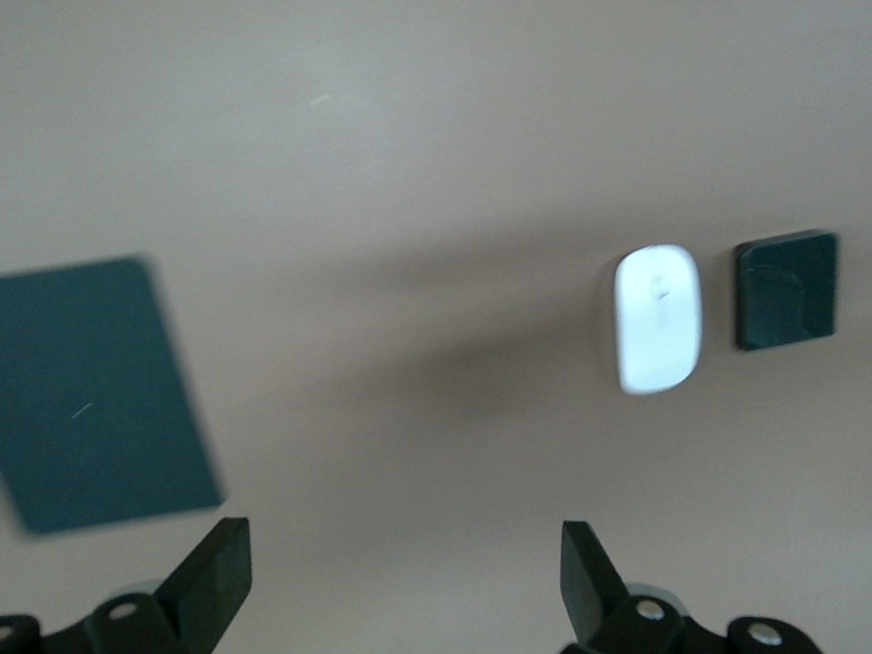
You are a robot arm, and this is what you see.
Operator: Would you say the mouse is wider than 52 mm?
Robot: Yep.
Operator: What's the biggest dimension of the mouse? Tell me briefly.
Robot: It's about 117 mm long.
Operator: Looking at the picture, what's the actual width of the phone? Tell me briefly.
Robot: 80 mm or so.
Operator: What is the depth value of the phone? Tell me briefly.
Robot: Maybe 402 mm.
Operator: How far from the camera would you say the mouse is? Tell me briefly.
Robot: Roughly 400 mm.
